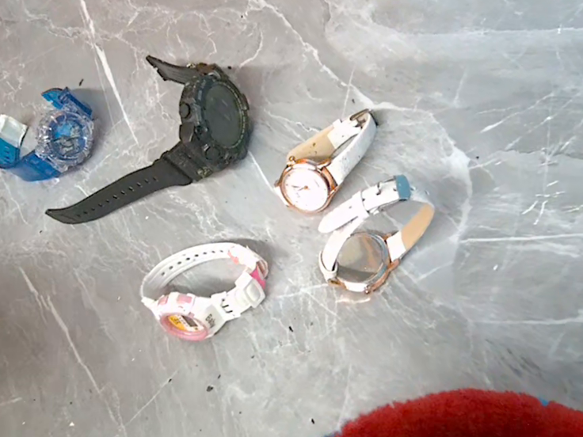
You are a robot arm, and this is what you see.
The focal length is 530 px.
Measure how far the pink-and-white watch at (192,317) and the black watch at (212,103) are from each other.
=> 118 millimeters
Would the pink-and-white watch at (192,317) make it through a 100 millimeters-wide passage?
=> Yes
